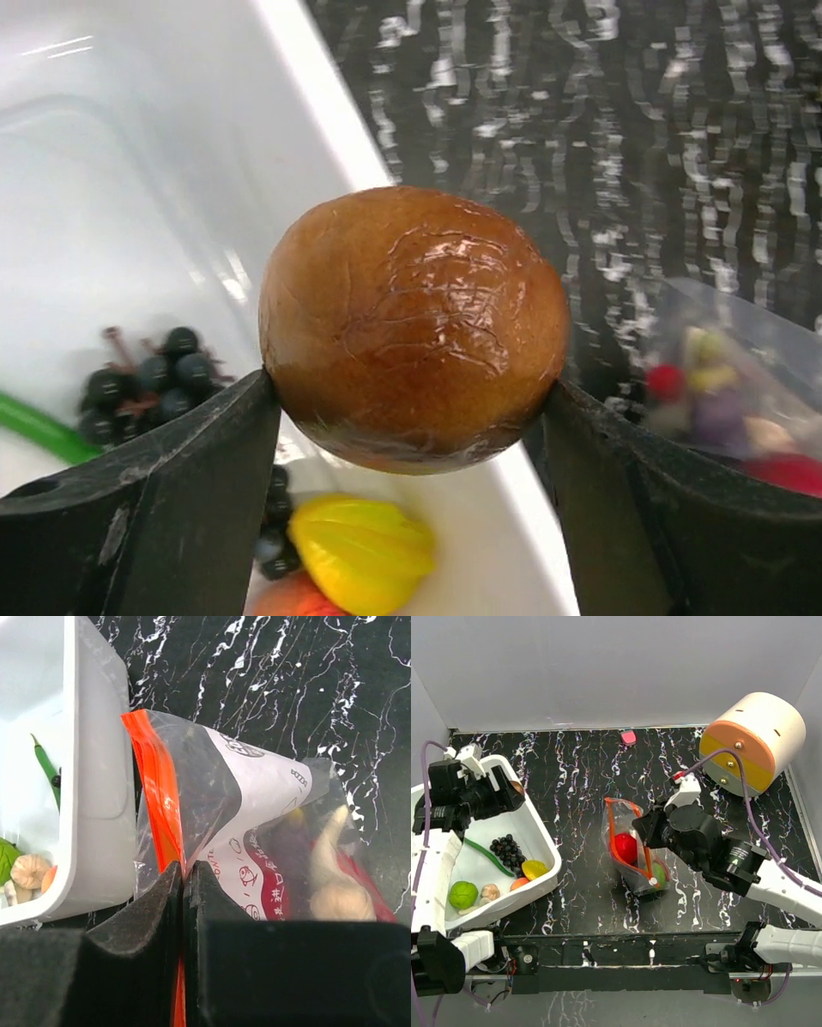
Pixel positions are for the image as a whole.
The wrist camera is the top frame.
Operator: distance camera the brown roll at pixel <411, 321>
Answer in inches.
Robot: 4.4 in.
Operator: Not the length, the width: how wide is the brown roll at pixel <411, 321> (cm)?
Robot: 7.2 cm.
